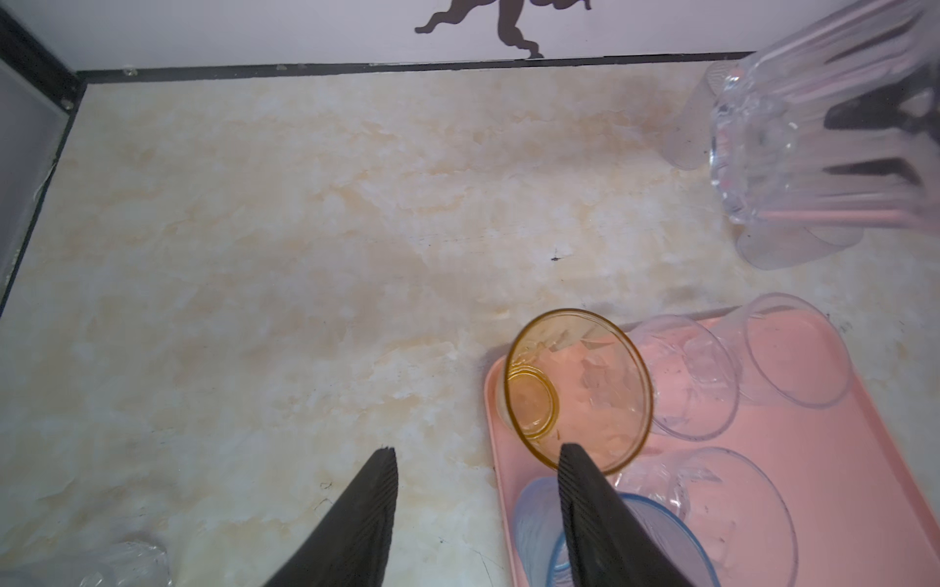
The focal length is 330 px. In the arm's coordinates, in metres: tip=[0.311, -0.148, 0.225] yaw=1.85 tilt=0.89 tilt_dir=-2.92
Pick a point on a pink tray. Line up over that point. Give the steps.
Pink tray: pixel (866, 524)
Going straight down, the gripper lands at: (454, 449)
Offset right in the image ~ 0.368 m
Offset up in the image ~ -0.060 m
Image right, in the arm's axes = (cos(yaw), sin(yaw)) = (cos(1.85), sin(1.85)) = (-0.276, 0.961)
Image up, in the arm's axes = (-sin(yaw), cos(yaw)) = (-0.961, -0.276)
Move = offset right * image right + offset up * image up = 0.368 * (-0.276, 0.961) + (-0.060) * (-0.961, -0.276) = (-0.044, 0.370) m
Goal = tip + move = (0.311, -0.148) + (-0.044, 0.370) = (0.267, 0.222) m
Length of the move = sqrt((-0.044)**2 + 0.370**2) = 0.373 m
Lined up already (within 0.02 m)? 0.373 >= 0.02, so no
